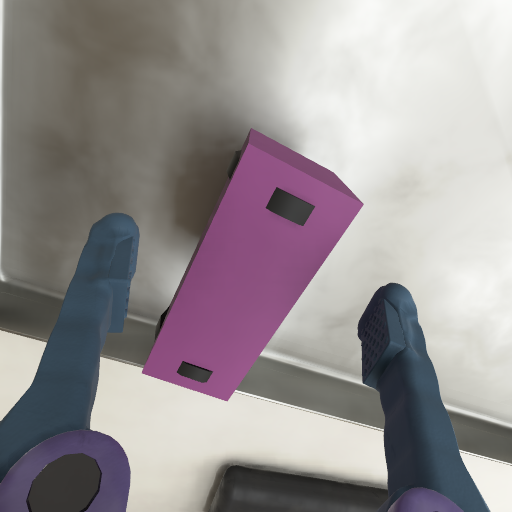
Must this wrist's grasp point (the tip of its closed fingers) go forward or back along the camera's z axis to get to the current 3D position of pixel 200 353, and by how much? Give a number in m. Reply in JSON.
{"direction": "forward", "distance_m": 0.035}

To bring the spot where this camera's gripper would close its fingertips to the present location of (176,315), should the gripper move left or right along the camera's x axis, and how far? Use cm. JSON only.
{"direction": "left", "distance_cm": 4.1}

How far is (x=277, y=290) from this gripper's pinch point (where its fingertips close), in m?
0.02

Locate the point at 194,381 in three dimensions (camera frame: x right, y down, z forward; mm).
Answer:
(-36, 73, 181)

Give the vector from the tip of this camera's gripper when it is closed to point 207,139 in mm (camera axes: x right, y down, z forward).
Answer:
(-35, -92, 85)

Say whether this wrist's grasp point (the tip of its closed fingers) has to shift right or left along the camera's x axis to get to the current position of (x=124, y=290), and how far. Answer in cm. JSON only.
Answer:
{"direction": "left", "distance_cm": 4.0}

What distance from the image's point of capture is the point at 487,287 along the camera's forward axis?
279 millimetres

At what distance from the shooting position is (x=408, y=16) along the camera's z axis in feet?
0.62

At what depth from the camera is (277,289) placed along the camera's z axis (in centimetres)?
15.1

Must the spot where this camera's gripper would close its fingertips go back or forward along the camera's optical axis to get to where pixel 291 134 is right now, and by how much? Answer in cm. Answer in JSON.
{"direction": "forward", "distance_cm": 8.4}

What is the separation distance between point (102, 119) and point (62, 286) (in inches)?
6.06

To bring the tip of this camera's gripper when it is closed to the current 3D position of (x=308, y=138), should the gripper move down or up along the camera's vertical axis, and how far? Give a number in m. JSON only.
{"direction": "up", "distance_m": 0.092}

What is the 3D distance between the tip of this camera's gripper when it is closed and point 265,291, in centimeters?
1.8

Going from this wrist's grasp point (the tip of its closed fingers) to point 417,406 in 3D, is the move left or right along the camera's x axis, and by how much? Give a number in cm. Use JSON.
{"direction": "right", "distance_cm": 4.3}

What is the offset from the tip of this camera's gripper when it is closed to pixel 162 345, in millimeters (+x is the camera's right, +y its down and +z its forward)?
(-51, 39, 33)

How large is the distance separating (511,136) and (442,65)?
7.4 centimetres

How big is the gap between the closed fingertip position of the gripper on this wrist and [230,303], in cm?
2.8

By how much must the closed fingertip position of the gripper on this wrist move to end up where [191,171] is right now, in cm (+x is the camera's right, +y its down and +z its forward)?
(-4.9, -7.2, 9.6)

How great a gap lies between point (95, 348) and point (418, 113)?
0.775 ft

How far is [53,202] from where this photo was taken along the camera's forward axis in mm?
243
